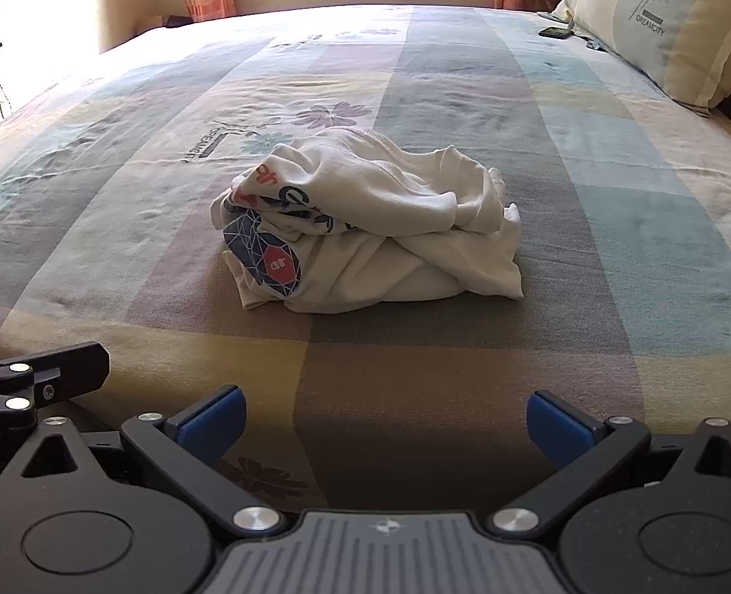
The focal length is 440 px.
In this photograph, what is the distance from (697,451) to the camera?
0.206 feet

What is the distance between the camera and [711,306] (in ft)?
0.998

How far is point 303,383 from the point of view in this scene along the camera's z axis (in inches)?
11.77

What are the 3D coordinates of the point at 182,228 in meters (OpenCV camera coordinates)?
(-0.192, -0.070, 0.429)

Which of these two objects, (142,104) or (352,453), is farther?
(142,104)

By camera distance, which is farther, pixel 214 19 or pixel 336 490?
pixel 214 19

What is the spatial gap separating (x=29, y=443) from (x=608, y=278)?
1.295ft

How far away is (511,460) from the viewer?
0.862ft

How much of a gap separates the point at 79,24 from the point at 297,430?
261.1cm

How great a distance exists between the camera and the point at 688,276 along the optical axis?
332 millimetres

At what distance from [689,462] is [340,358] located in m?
0.261

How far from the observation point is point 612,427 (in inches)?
3.31

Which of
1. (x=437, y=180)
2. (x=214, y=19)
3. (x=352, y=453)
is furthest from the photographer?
(x=214, y=19)

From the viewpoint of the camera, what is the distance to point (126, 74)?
38.16 inches

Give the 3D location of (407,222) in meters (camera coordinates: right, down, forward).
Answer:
(0.027, -0.049, 0.285)

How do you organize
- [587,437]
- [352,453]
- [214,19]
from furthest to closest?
[214,19] → [352,453] → [587,437]

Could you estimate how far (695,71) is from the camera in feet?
1.952

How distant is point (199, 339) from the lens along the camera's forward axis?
328 mm

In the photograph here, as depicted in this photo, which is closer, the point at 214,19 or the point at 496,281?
the point at 496,281

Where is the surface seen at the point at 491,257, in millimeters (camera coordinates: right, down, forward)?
(94, -30, 320)

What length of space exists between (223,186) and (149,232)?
0.340 ft

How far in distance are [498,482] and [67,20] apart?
2671mm

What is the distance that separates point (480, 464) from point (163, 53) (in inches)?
53.96
